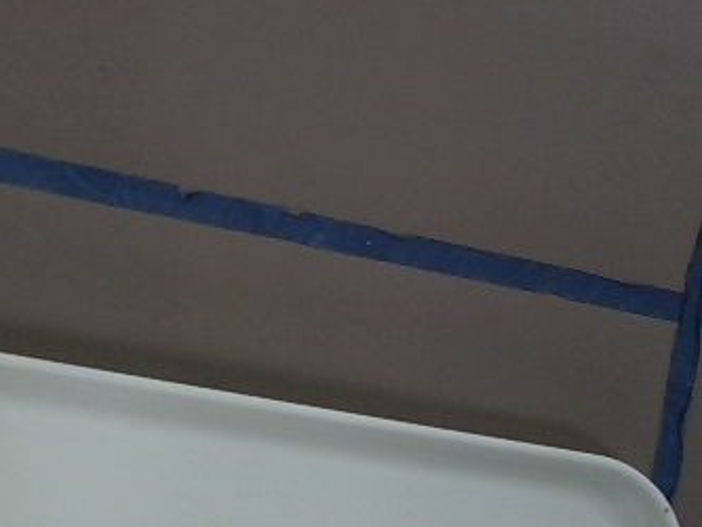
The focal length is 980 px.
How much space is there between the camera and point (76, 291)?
0.29 meters

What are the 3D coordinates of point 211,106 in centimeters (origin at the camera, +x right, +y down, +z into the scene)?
(-4.1, -4.7, 30.2)

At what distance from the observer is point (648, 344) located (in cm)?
31.1

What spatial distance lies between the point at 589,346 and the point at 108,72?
0.17 m

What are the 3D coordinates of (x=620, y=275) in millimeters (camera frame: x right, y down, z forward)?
(87, 4, 312)

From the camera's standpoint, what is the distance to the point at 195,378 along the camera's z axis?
0.965 feet

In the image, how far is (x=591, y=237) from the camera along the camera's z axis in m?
0.31

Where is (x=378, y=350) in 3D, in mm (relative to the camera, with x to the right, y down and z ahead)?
(8, 27, 301)

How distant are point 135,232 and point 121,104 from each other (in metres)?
0.04

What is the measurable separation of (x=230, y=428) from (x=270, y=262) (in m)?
0.05

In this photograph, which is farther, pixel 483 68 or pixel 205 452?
pixel 483 68

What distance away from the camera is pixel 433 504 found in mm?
296

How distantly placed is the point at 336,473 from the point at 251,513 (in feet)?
0.09

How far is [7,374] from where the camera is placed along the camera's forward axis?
0.28 m

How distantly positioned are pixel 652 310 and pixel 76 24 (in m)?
0.20

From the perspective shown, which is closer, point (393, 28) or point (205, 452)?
point (205, 452)

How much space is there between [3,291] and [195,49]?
0.297 ft

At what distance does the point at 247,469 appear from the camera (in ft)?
0.96

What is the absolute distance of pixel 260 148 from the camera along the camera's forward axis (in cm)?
30.3

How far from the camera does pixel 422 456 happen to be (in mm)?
295
